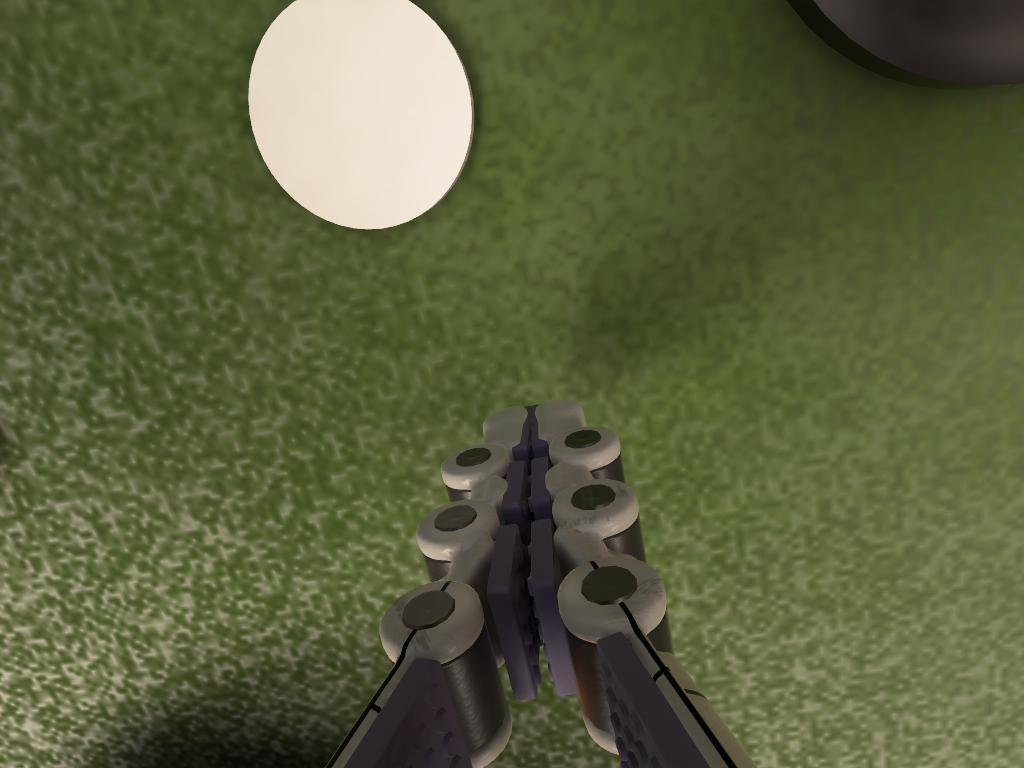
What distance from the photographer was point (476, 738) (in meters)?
0.090

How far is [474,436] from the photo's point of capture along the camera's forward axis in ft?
0.675

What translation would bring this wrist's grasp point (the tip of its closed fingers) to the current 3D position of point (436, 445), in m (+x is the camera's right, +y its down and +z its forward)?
(-0.031, -0.001, 0.060)

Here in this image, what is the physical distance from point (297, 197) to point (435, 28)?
5.8 cm

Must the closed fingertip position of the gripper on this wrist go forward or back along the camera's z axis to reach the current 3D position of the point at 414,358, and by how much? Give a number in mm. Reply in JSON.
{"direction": "forward", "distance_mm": 49}

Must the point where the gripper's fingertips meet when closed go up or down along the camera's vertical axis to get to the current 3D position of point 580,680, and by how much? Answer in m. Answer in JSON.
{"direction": "down", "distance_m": 0.021}

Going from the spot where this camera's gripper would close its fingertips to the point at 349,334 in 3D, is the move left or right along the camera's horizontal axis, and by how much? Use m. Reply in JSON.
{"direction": "left", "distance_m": 0.057}

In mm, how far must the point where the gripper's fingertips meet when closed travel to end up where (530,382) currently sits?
55

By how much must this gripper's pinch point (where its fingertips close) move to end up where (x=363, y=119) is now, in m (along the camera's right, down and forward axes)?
(-0.046, -0.092, 0.021)

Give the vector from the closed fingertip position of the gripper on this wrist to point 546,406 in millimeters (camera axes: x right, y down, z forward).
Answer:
(2, -16, 5)

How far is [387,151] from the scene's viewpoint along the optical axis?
171mm

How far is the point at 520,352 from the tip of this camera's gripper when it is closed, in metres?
0.056

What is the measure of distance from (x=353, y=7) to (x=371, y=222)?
0.053 meters

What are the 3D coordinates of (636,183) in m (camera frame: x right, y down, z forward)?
(0.035, -0.056, 0.176)

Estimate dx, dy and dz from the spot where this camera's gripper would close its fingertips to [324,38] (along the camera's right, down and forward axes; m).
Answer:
(-0.055, -0.110, 0.014)

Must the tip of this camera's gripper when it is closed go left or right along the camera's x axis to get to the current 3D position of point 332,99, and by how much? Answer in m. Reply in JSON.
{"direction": "left", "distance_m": 0.054}

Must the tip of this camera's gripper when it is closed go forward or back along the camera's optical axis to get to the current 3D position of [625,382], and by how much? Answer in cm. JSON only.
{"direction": "forward", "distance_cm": 4.8}

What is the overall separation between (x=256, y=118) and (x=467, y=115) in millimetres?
57

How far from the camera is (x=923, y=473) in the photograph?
0.660 ft

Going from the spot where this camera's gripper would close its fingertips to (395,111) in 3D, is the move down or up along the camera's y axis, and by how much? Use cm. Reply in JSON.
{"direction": "up", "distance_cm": 9.3}
